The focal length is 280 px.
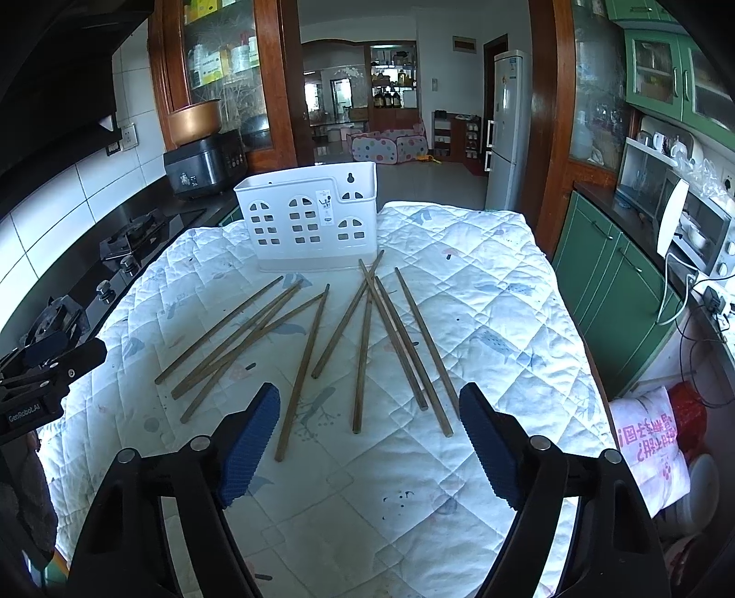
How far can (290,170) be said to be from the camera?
370 mm

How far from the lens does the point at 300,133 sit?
1029 millimetres

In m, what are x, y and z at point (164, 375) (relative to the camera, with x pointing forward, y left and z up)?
(0.287, 0.257, -0.079)

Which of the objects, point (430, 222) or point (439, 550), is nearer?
point (439, 550)

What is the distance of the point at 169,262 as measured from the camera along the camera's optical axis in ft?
1.639

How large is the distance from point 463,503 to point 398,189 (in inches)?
119.11

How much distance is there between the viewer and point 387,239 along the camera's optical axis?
1.548 feet

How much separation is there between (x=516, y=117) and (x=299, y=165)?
143.1 cm

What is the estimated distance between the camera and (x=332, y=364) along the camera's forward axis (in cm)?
29.3

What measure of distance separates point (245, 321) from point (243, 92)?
112.4cm

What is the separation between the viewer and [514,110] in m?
1.299

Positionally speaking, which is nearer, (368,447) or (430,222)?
(368,447)

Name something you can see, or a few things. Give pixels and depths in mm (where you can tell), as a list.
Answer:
- red-and-white bag [651, 442]
- holder [308, 221]: 364 mm
- toaster oven [698, 230]
- chopsticks [363, 345]: 307 mm

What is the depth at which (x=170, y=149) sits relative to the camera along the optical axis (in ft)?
3.038

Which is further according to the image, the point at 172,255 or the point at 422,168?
the point at 422,168

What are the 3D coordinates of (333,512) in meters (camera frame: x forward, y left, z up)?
(0.183, 0.026, -0.157)

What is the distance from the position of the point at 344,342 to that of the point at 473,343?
5.68 inches

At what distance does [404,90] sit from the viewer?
3.557 metres
